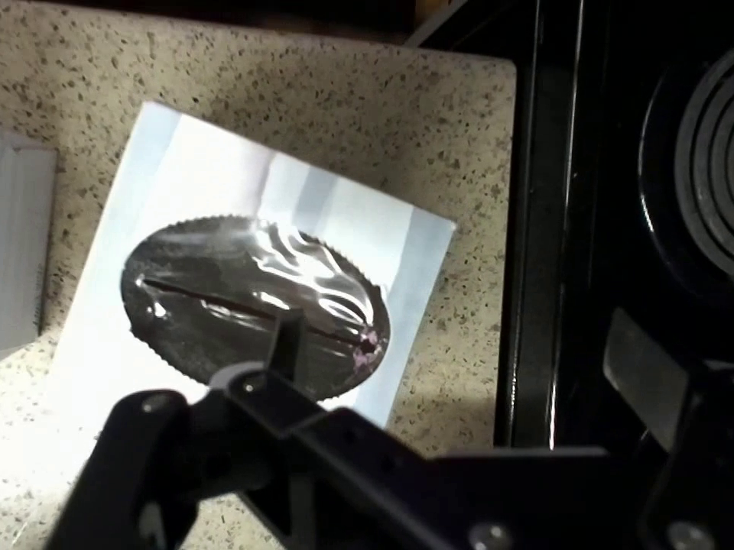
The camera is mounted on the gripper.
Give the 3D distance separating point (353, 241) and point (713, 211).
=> Roughly 0.24 m.
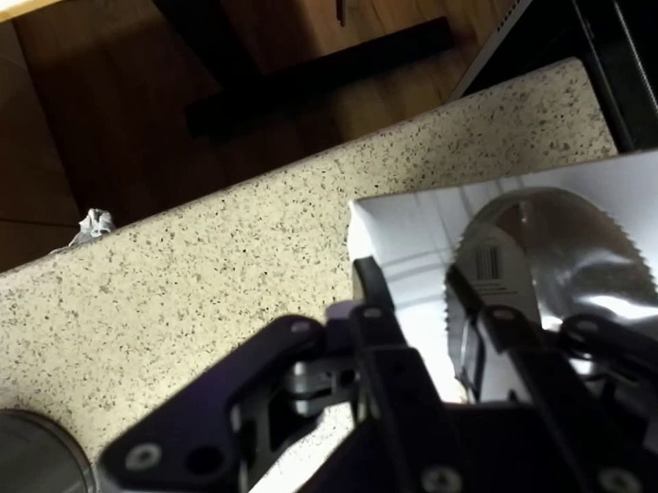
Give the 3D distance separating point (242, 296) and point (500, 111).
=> Roughly 0.26 m.
